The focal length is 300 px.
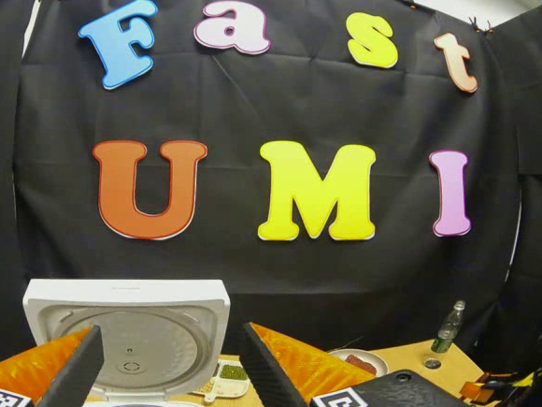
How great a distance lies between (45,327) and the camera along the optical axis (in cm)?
23.1

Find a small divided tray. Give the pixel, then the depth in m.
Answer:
(228, 380), 0.566 m

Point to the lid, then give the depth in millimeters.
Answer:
[127, 336], 280 millimeters

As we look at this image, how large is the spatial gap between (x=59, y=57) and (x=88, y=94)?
201 millimetres

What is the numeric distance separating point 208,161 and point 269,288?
1.409ft

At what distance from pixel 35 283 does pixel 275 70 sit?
813 millimetres

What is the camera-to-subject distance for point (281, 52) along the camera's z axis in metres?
0.783

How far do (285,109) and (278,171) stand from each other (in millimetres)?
198

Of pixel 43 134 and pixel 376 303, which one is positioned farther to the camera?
pixel 376 303

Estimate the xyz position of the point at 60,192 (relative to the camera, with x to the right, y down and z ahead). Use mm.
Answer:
(-591, -36, 692)

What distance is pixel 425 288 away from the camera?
83.1 centimetres

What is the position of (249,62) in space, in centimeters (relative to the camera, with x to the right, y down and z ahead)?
(-3.8, -45.9, 77.5)

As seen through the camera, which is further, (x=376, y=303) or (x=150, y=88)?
(x=376, y=303)

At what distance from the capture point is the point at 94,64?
2.255ft

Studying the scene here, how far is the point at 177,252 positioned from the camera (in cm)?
78.0

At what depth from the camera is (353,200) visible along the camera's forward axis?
2.720 feet

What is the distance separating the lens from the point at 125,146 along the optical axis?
734mm

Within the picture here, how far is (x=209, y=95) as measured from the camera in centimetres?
77.1
